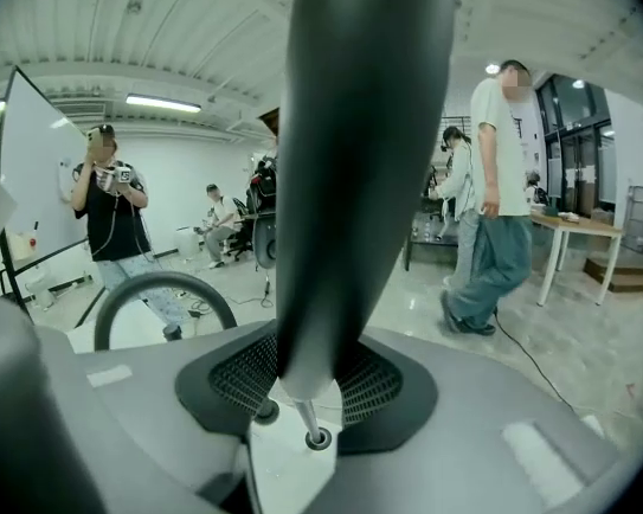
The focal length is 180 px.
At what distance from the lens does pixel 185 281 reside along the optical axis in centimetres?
20.7

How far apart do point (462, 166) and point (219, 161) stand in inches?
176.92

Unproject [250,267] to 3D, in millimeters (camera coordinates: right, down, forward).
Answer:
(-969, 151, 2348)

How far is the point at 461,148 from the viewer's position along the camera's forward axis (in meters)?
1.137

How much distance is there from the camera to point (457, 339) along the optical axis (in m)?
1.007

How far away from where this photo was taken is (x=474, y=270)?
1341 mm

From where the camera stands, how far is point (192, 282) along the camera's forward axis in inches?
8.48

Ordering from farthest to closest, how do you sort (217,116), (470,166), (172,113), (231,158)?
(231,158)
(217,116)
(172,113)
(470,166)

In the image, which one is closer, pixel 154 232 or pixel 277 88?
pixel 277 88

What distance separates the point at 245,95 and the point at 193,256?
3076mm

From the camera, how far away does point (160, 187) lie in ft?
8.257

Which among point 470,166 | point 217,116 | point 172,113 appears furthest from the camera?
point 217,116

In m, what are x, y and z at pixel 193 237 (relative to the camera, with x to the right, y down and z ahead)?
(-2.419, -0.320, 2.916)

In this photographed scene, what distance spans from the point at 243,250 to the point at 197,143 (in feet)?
8.863

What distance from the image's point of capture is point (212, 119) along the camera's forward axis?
8.882 feet

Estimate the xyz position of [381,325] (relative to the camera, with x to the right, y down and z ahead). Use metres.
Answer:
(0.443, 0.505, 1.269)

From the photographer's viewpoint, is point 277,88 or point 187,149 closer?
point 277,88

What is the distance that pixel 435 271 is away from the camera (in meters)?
1.913

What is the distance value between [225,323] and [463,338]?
1411 mm

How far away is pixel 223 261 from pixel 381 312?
2.375 metres

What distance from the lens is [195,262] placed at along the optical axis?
2.567m

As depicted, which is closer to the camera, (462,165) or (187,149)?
(462,165)

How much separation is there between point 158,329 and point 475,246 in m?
2.086
